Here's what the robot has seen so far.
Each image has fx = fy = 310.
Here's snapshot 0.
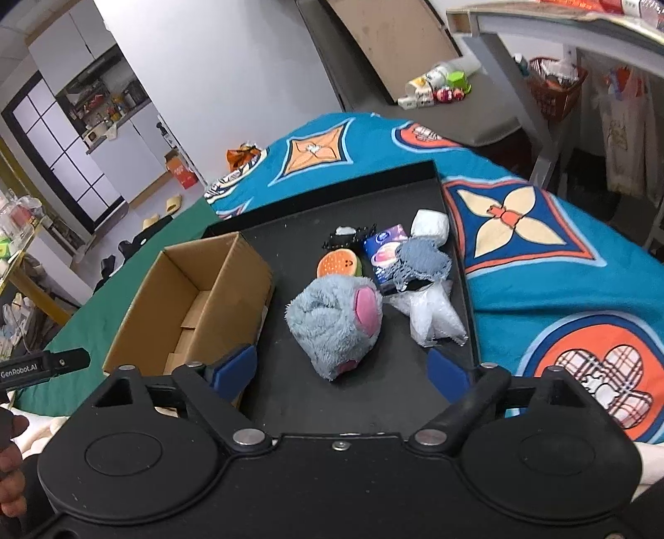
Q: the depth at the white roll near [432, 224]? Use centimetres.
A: 33.0 centimeters.
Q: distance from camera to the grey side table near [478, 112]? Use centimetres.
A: 56.9 centimeters.
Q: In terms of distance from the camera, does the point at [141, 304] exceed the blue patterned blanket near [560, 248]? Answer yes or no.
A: Yes.
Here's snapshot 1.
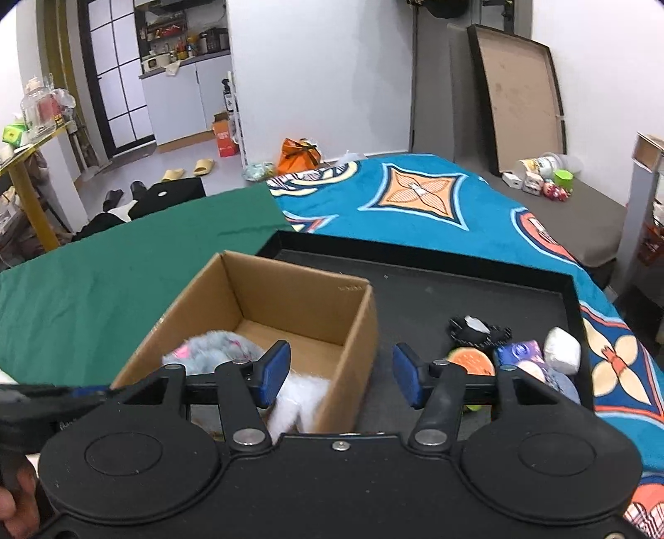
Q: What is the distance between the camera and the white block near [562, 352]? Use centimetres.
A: 24.8 centimeters.
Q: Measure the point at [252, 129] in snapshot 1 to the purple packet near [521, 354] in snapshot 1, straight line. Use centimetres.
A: 153.3 centimeters.
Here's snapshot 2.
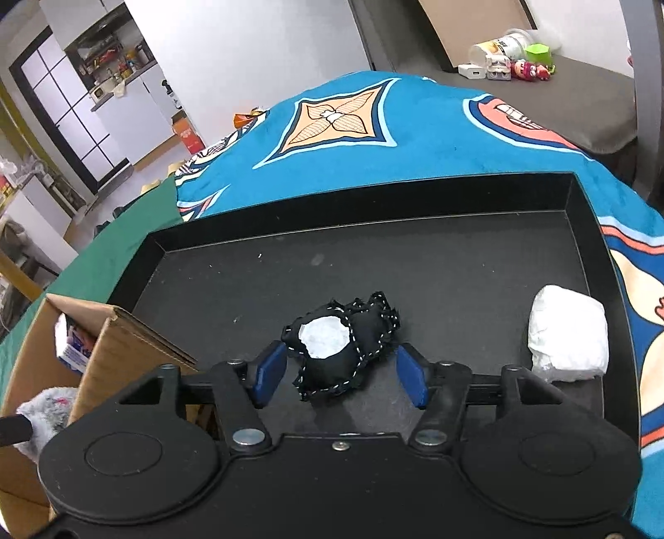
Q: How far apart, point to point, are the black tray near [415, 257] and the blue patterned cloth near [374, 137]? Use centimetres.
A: 18.7 centimeters.
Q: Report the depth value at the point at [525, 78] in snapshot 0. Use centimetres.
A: 38.4 centimeters.
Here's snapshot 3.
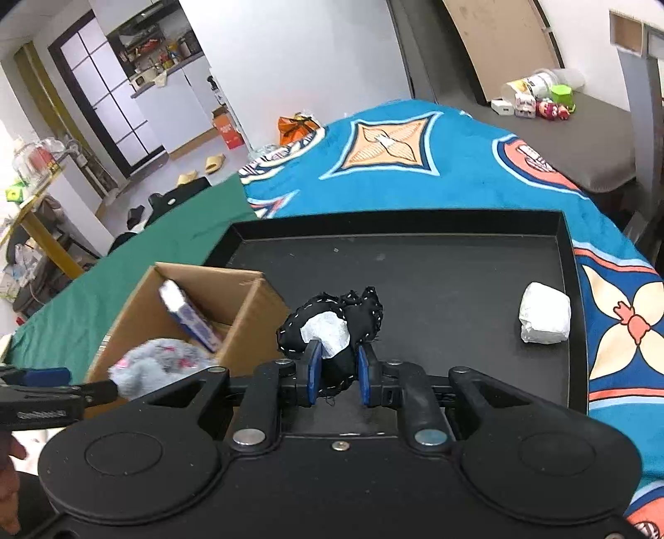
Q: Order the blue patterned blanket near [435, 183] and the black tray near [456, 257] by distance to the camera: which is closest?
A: The black tray.
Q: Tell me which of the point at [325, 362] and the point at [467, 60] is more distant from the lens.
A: The point at [467, 60].
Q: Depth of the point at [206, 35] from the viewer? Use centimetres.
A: 98.8 centimeters.
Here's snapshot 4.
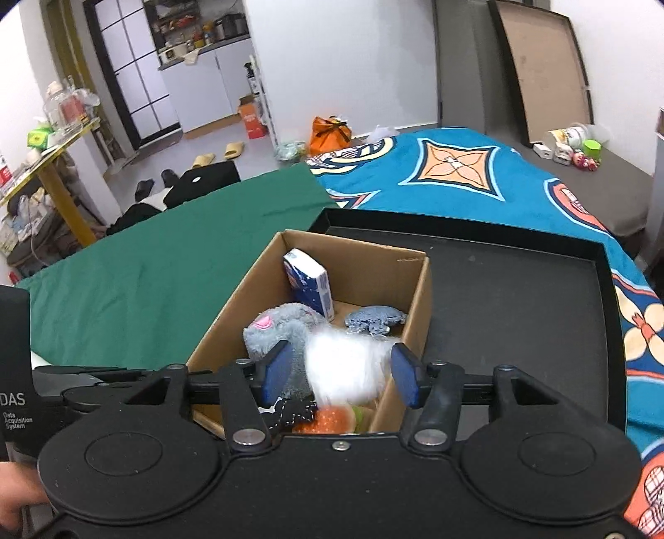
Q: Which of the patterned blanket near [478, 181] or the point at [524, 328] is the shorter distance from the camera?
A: The point at [524, 328].
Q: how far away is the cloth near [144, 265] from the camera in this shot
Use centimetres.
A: 50.0 centimeters.
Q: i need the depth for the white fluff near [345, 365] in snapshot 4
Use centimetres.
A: 24.9 centimeters.
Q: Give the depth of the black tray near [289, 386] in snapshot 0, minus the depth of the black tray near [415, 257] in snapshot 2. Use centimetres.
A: 10.7 centimeters.
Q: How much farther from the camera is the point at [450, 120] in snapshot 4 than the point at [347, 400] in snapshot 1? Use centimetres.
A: 129.4 centimeters.
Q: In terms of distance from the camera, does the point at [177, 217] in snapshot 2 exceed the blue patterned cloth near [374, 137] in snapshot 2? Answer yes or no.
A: Yes.
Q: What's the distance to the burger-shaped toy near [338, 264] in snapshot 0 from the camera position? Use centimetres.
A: 34.5 centimeters.
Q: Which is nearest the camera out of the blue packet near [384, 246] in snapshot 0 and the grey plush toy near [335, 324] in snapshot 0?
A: The grey plush toy.
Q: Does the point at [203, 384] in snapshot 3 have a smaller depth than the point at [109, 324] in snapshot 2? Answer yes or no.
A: Yes.
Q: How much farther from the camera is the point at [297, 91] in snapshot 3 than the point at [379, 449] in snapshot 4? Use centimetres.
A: 127.0 centimeters.
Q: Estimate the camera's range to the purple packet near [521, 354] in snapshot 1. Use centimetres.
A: 26.2 centimeters.
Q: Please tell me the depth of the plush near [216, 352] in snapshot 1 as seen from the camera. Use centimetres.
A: 21.1 centimeters.
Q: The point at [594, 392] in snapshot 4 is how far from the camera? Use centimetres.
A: 22.2 centimeters.
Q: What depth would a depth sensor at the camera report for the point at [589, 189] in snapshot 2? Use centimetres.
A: 17.4 centimeters.
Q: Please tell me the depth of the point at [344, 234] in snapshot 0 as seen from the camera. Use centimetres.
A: 38.3 centimeters.
